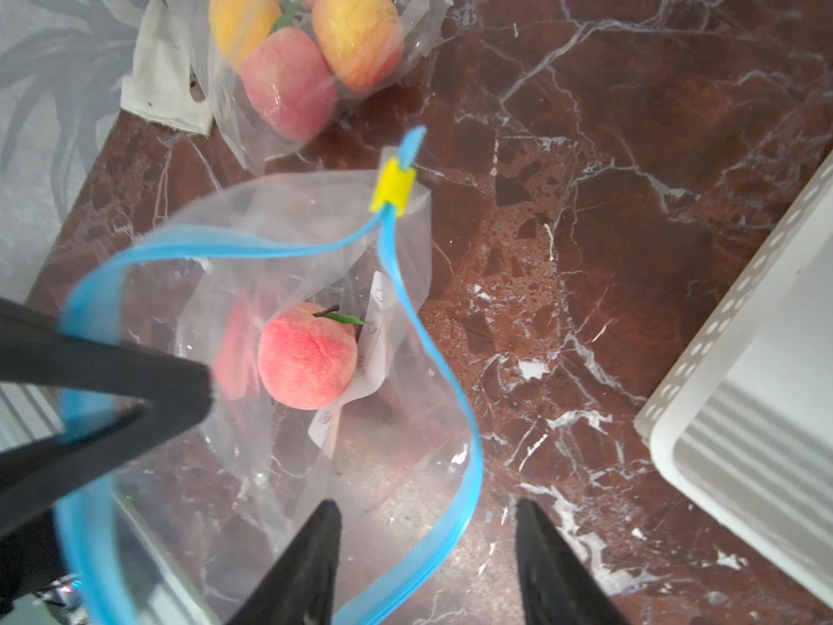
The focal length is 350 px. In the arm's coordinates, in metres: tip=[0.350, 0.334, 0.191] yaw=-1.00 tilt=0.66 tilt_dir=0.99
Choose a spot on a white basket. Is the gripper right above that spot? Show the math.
White basket: at (750, 422)
Spot straight below the gripper: (497, 418)
Error right in the image ≈ 0.156 m
Error up in the image ≈ 0.006 m
Image right, in the arm's axes = (cos(yaw), sin(yaw)) = (cos(-1.00), sin(-1.00)) = (0.540, -0.841)
Image up, in the arm's axes = (-sin(yaw), cos(yaw)) = (0.841, 0.540)
Move = error right × image right + error up × image up = 0.156 × (0.540, -0.841) + 0.006 × (0.841, 0.540) = (0.089, -0.128) m
Target = tip + move = (0.350, 0.334) + (0.089, -0.128) = (0.439, 0.206) m
Length of the move = √(0.089² + (-0.128)²) = 0.156 m
Lined up (within 0.02 m)? 0.156 ≥ 0.02, so no
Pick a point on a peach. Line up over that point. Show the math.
Peach: at (306, 359)
Spot straight below the gripper: (497, 418)
Error right in the image ≈ -0.121 m
Error up in the image ≈ 0.041 m
Image right, in the arm's axes = (cos(yaw), sin(yaw)) = (cos(-1.00), sin(-1.00)) = (0.540, -0.841)
Image up, in the arm's axes = (-sin(yaw), cos(yaw)) = (0.841, 0.540)
Move = error right × image right + error up × image up = -0.121 × (0.540, -0.841) + 0.041 × (0.841, 0.540) = (-0.031, 0.124) m
Target = tip + move = (0.350, 0.334) + (-0.031, 0.124) = (0.319, 0.458) m
Length of the move = √((-0.031)² + 0.124²) = 0.128 m
Lined up before moving (within 0.02 m)? 0.128 ≥ 0.02, so no
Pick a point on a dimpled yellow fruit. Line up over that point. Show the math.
Dimpled yellow fruit: at (243, 20)
Spot straight below the gripper: (497, 418)
Error right in the image ≈ -0.196 m
Error up in the image ≈ 0.305 m
Image right, in the arm's axes = (cos(yaw), sin(yaw)) = (cos(-1.00), sin(-1.00)) = (0.540, -0.841)
Image up, in the arm's axes = (-sin(yaw), cos(yaw)) = (0.841, 0.540)
Move = error right × image right + error up × image up = -0.196 × (0.540, -0.841) + 0.305 × (0.841, 0.540) = (0.151, 0.330) m
Target = tip + move = (0.350, 0.334) + (0.151, 0.330) = (0.501, 0.664) m
Length of the move = √(0.151² + 0.330²) = 0.363 m
Lined up before moving (within 0.02 m)? 0.363 ≥ 0.02, so no
